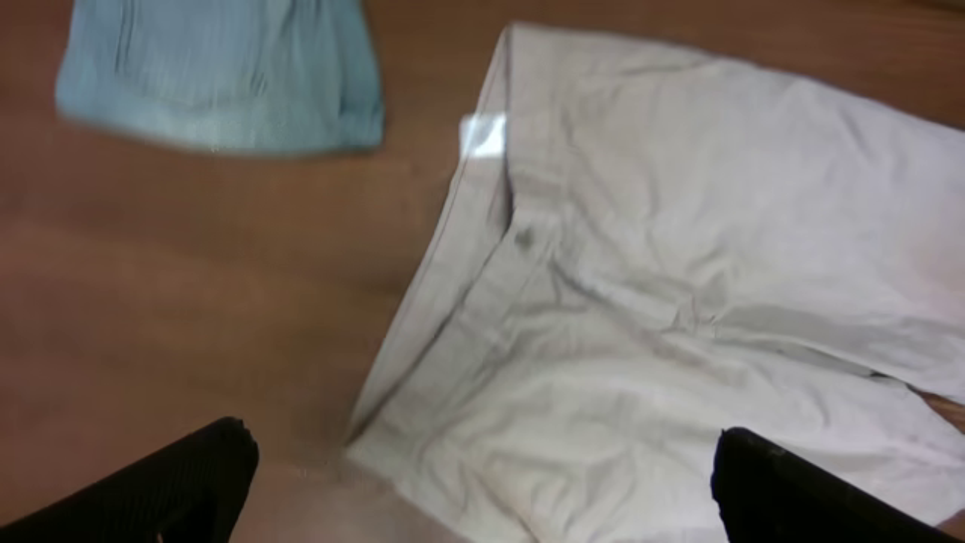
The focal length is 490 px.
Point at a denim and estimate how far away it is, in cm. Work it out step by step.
Pixel: (232, 76)
Edge pixels: (59, 76), (377, 76)
Apparent size = 377 - 59 = 318 px
Real size ≈ 25.6 cm
Distance = focal length · real size / apparent size = 490 · 25.6 / 318 = 39.4 cm
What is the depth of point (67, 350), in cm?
42.2
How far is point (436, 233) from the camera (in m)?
0.441
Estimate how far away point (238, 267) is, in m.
0.432
